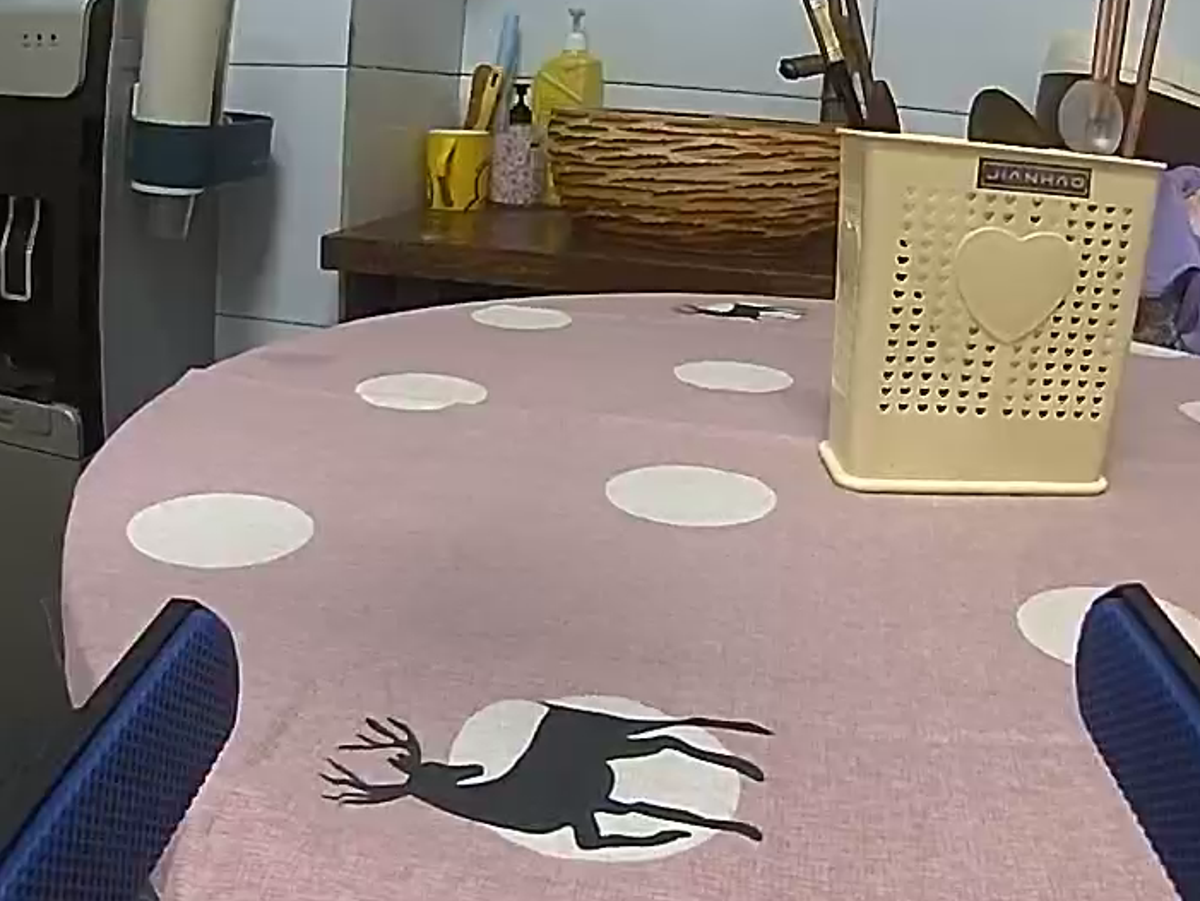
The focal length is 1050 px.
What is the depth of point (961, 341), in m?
0.443
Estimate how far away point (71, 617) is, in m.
0.284
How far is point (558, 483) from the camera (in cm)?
44.1
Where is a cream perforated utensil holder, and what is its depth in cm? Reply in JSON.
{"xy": [981, 269], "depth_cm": 43.5}
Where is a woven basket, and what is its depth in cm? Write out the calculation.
Position in the image: (677, 177)
Edges: (688, 242), (695, 116)
Span in the image = √((695 − 688)² + (242 − 116)²) = 126 px
Physical span ≈ 13.4 cm
Distance = focal length × physical span / span in the image = 1050 × 13.4 / 126 = 111.7 cm
